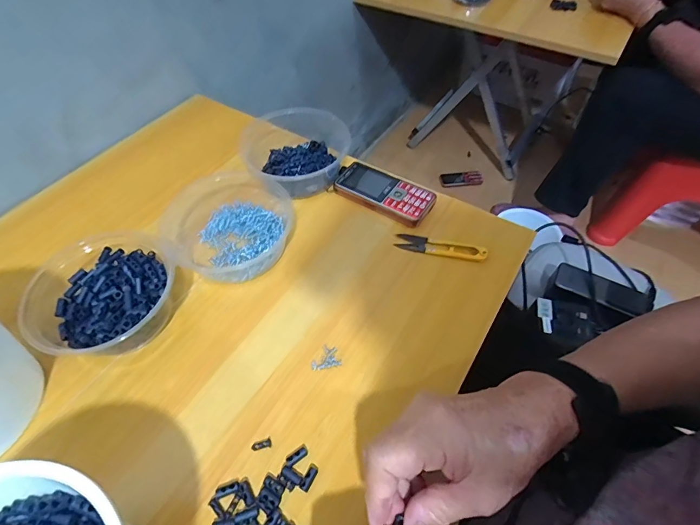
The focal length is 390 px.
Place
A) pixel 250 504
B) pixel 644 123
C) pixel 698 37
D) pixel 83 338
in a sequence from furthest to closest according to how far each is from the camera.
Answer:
pixel 644 123, pixel 698 37, pixel 83 338, pixel 250 504

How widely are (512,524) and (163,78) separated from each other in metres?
0.733

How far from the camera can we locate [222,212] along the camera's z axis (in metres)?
0.488

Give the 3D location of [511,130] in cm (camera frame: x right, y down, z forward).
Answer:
(59.2, -48.4, 142.8)

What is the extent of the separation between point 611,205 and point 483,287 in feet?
2.751

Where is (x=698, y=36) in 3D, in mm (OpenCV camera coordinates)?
(616, -399, 690)

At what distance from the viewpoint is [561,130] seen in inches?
55.44

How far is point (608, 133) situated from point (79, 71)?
3.338 feet

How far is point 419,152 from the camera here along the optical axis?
144.4 centimetres

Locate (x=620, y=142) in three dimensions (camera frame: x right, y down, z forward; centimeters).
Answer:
(62.2, -27.8, 89.9)

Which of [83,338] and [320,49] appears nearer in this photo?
[83,338]

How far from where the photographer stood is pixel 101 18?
1.705 ft

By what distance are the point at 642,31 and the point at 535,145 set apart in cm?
65.2

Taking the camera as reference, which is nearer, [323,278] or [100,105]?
[323,278]

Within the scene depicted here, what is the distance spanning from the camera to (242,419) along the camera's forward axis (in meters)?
0.357

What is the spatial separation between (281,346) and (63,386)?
0.210 m

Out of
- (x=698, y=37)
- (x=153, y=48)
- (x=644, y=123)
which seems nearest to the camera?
(x=153, y=48)

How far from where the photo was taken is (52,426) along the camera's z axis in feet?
1.147

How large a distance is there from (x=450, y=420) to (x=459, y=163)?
1283mm

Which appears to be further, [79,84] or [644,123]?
[644,123]

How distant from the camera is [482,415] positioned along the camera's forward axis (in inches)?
9.87

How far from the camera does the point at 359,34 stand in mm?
1042

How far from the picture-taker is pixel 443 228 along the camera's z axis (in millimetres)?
472
